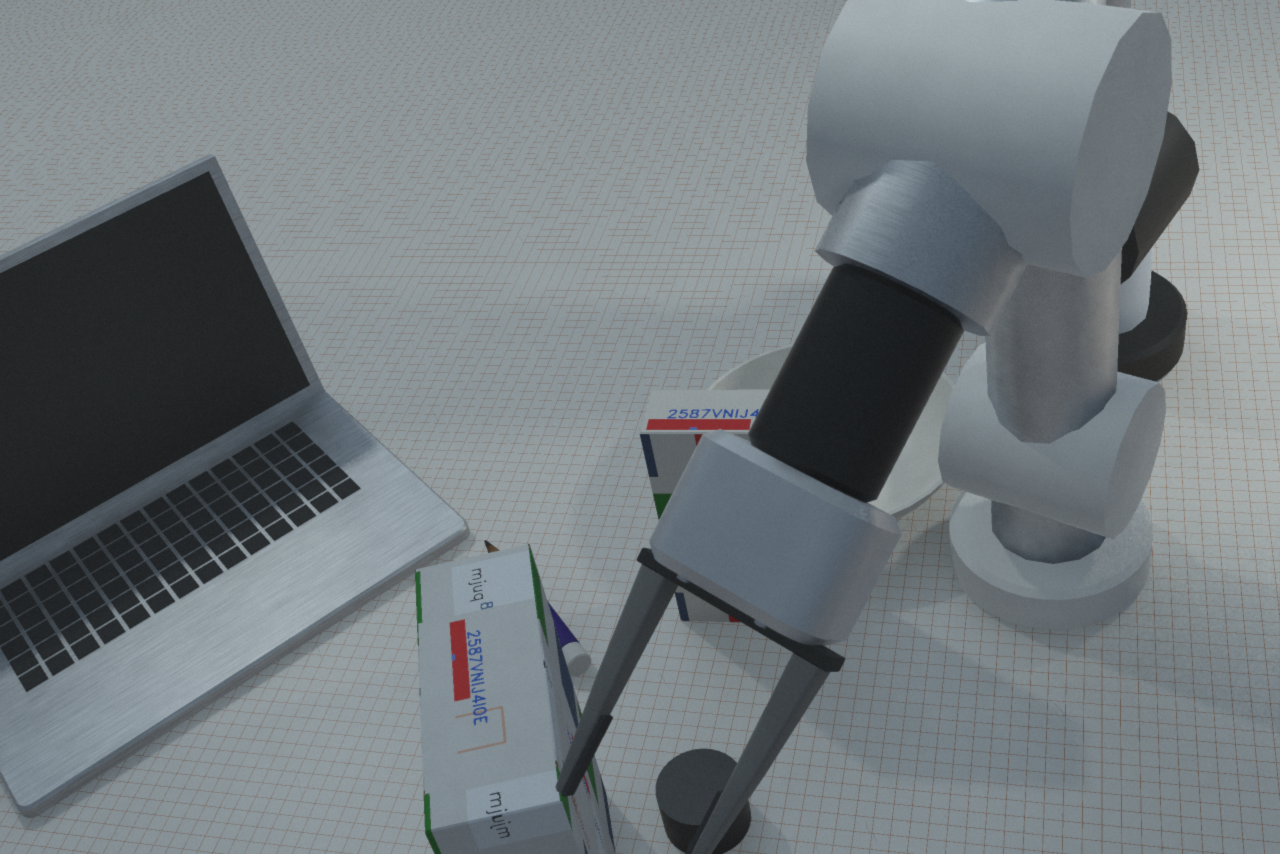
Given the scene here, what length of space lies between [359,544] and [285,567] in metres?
0.054

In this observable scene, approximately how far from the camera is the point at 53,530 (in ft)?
3.561

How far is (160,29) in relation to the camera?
1807 millimetres

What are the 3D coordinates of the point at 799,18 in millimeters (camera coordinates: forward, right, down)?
(1549, 169, -432)

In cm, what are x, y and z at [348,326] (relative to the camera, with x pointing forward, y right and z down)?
(125.8, -25.1, -8.6)

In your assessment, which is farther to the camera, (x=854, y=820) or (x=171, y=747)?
(x=171, y=747)

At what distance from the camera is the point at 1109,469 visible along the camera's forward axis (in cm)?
80.2

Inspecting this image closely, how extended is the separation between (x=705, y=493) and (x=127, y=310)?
67.9cm

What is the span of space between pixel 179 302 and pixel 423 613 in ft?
1.630

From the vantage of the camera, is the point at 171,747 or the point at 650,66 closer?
the point at 171,747

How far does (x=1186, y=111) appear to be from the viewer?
4.246 feet

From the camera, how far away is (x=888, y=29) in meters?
0.517

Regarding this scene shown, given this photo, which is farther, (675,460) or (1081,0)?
(675,460)

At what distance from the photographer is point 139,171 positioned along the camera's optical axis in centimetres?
153.5

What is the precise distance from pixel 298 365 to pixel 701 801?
20.95 inches

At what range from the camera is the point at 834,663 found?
0.528 m

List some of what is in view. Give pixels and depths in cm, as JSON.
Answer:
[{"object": "laptop", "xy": [170, 483], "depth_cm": 111.9}, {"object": "cap", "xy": [693, 796], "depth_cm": 80.7}]

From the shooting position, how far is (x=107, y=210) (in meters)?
1.041
